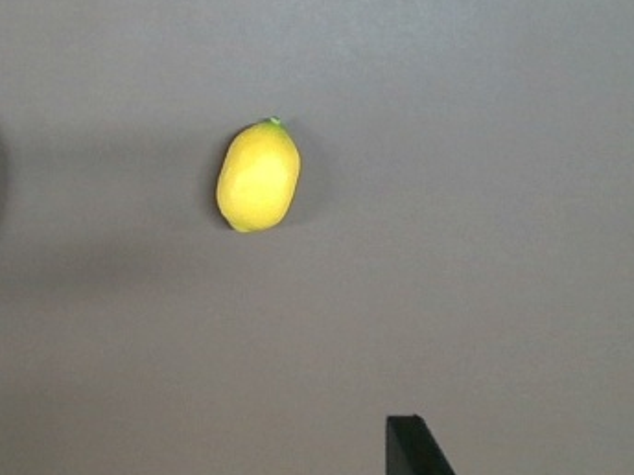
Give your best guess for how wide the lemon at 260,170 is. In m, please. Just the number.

0.059

